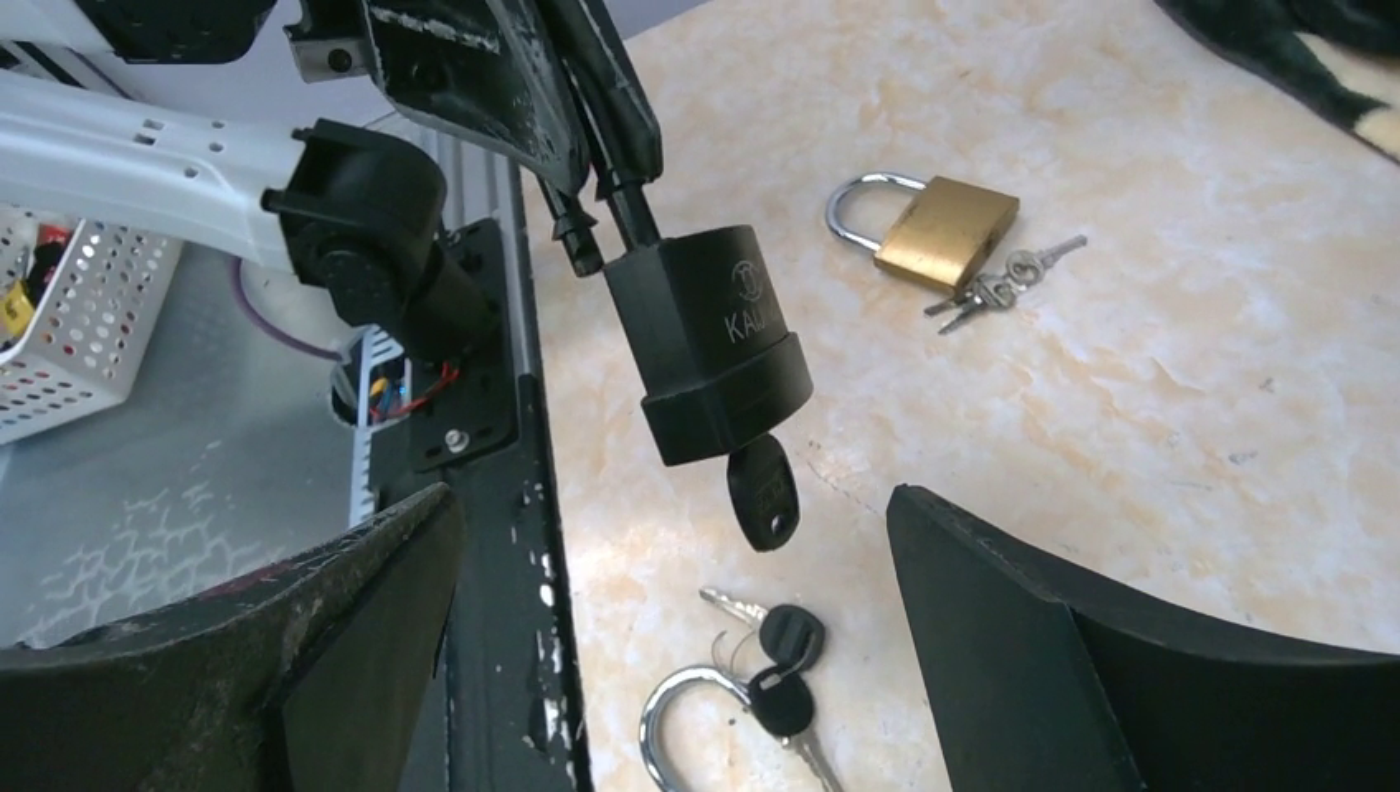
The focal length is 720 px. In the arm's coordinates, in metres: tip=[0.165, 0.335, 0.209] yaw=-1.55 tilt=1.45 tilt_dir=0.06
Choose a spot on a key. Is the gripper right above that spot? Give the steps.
Key: at (780, 693)
Spot straight below the gripper: (822, 686)
Error right in the picture ≈ -0.017 m
Error up in the picture ≈ -0.004 m
Picture right, in the arm's axes = (cos(yaw), sin(yaw)) = (cos(-1.55), sin(-1.55)) = (0.021, -1.000)
Picture up, in the arm's axes = (-sin(yaw), cos(yaw)) = (1.000, 0.021)
Move = error right × picture right + error up × picture up = -0.017 × (0.021, -1.000) + (-0.004) × (1.000, 0.021) = (-0.004, 0.017) m
Goal = tip + move = (0.165, 0.335) + (-0.004, 0.017) = (0.161, 0.352) m
Distance to move = √((-0.004)² + 0.017²) = 0.017 m
Lined up (within 0.02 m)? 0.017 < 0.02, so yes
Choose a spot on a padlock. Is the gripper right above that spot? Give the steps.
Padlock: at (945, 235)
Spot straight below the gripper: (822, 686)
Error right in the picture ≈ 0.090 m
Error up in the picture ≈ 0.218 m
Picture right, in the arm's axes = (cos(yaw), sin(yaw)) = (cos(-1.55), sin(-1.55)) = (0.021, -1.000)
Picture up, in the arm's axes = (-sin(yaw), cos(yaw)) = (1.000, 0.021)
Move = error right × picture right + error up × picture up = 0.090 × (0.021, -1.000) + 0.218 × (1.000, 0.021) = (0.220, -0.085) m
Goal = tip + move = (0.165, 0.335) + (0.220, -0.085) = (0.385, 0.250) m
Distance to move = √(0.220² + (-0.085)²) = 0.236 m
Lined up (within 0.02 m)? 0.236 ≥ 0.02, so no
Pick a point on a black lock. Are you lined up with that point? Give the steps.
Black lock: at (717, 350)
Spot straight below the gripper: (822, 686)
Error right in the picture ≈ 0.011 m (measured parallel to the ground, though from here the point appears left of the landing spot)
Error up in the picture ≈ 0.030 m
Picture right, in the arm's axes = (cos(yaw), sin(yaw)) = (cos(-1.55), sin(-1.55)) = (0.021, -1.000)
Picture up, in the arm's axes = (-sin(yaw), cos(yaw)) = (1.000, 0.021)
Move = error right × picture right + error up × picture up = 0.011 × (0.021, -1.000) + 0.030 × (1.000, 0.021) = (0.030, -0.010) m
Goal = tip + move = (0.165, 0.335) + (0.030, -0.010) = (0.195, 0.325) m
Distance to move = √(0.030² + (-0.010)²) = 0.032 m
Lined up (within 0.02 m)? 0.032 ≥ 0.02, so no
